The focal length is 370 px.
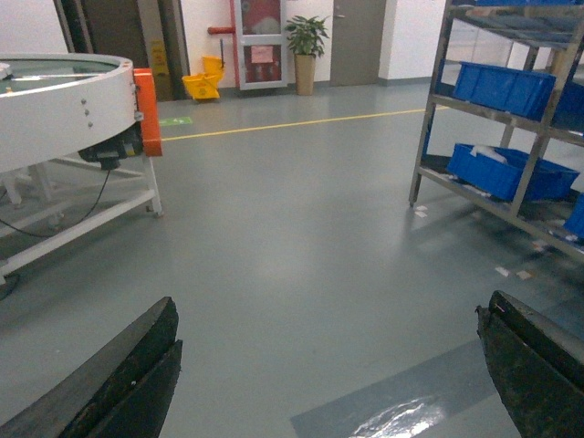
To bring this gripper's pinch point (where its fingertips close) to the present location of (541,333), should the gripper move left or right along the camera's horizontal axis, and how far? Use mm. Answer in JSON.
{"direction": "right", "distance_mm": 44}

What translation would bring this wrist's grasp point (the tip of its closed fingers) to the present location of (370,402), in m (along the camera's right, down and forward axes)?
(0.215, 0.538, 1.073)

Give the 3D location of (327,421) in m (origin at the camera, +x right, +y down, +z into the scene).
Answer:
(0.080, 0.591, 1.121)

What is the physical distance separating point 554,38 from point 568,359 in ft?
7.619

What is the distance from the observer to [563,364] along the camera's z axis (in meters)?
0.075

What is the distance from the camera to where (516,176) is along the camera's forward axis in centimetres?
178.7

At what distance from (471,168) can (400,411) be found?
4.561 ft

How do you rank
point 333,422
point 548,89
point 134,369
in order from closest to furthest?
point 134,369
point 333,422
point 548,89

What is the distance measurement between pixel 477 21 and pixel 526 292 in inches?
52.29

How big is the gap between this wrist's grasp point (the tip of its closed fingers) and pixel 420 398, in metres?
1.267

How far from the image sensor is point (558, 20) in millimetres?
1435

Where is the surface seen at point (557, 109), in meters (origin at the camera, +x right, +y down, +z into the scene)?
(1.056, -0.491, 1.504)

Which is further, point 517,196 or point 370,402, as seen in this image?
point 517,196

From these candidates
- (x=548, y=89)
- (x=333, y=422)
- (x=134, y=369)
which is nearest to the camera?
(x=134, y=369)

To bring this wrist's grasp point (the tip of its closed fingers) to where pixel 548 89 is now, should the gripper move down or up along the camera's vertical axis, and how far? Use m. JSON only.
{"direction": "up", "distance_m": 0.616}

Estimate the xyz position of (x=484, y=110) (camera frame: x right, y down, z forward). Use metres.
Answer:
(0.860, -0.553, 1.722)

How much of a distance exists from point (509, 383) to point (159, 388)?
89 millimetres

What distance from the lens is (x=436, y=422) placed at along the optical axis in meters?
1.119

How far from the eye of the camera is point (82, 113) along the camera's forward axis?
1.405 metres

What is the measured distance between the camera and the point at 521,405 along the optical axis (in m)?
0.089

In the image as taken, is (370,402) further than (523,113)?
No

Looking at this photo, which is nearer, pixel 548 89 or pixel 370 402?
pixel 370 402

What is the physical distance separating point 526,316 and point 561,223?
6.450 ft

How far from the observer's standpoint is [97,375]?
69 mm

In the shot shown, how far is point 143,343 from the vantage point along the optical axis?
0.082 metres

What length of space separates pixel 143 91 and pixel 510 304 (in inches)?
78.99

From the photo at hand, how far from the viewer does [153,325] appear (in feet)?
0.275
